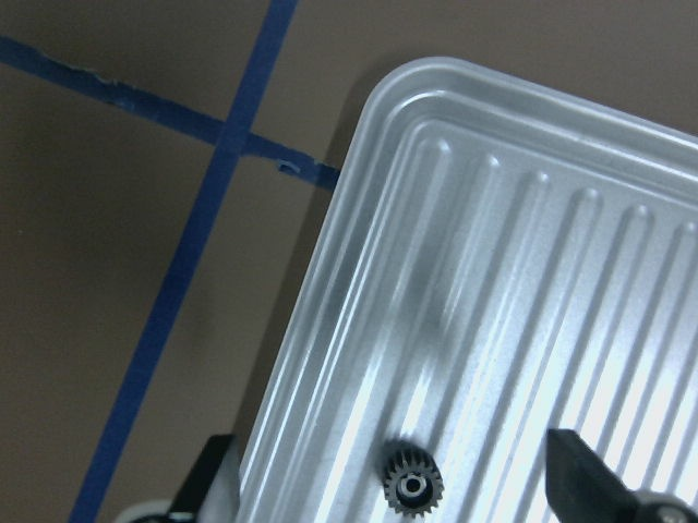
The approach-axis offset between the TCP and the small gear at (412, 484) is 0.8 in.
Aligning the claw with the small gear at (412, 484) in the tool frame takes 0.4 in right and 1.0 in down.
